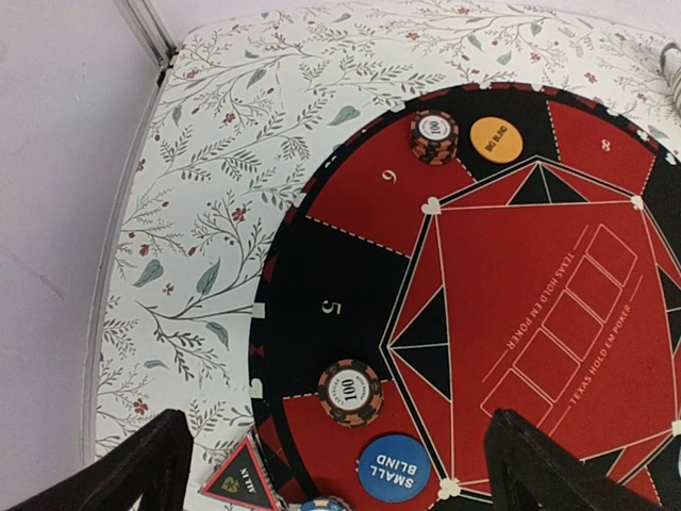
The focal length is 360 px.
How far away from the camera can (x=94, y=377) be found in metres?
0.277

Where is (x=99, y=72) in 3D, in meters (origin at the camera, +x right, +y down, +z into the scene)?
(-0.279, -0.209, 0.328)

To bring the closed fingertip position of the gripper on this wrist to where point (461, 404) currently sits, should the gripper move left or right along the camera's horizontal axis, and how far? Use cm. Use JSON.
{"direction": "right", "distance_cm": 8.4}

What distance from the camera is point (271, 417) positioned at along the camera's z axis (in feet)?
0.766

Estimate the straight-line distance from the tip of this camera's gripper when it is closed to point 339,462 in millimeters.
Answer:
154

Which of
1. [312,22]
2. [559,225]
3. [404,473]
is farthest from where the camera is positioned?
[312,22]

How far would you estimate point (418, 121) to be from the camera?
28.4 cm

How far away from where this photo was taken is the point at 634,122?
284mm

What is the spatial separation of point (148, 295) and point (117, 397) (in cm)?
9.4

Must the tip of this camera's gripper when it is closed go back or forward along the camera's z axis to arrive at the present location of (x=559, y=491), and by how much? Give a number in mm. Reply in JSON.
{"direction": "back", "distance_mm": 40}

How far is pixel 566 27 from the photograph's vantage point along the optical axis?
343mm

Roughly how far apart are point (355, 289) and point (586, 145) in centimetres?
25.7

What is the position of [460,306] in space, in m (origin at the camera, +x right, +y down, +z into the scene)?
(0.087, 0.039, 0.245)

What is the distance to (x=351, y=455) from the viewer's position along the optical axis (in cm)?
21.8

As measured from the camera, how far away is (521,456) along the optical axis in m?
0.071

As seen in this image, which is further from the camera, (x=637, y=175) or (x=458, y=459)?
(x=637, y=175)

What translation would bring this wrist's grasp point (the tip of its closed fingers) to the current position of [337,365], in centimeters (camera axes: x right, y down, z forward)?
(0.0, 2.2, 13.2)

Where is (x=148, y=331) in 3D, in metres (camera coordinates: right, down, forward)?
(-0.156, 0.067, 0.269)

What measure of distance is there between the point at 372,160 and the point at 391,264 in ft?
0.302

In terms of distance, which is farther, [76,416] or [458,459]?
[76,416]

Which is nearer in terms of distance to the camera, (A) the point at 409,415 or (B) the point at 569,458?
(B) the point at 569,458

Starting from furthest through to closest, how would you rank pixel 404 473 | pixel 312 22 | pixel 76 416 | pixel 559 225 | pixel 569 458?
pixel 312 22 → pixel 76 416 → pixel 559 225 → pixel 404 473 → pixel 569 458

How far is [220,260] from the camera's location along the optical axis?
11.12 inches

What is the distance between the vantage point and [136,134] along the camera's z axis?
0.395 meters

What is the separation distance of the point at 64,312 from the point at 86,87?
0.245 metres

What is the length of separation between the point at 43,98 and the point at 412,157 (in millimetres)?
360

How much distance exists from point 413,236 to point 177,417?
0.705ft
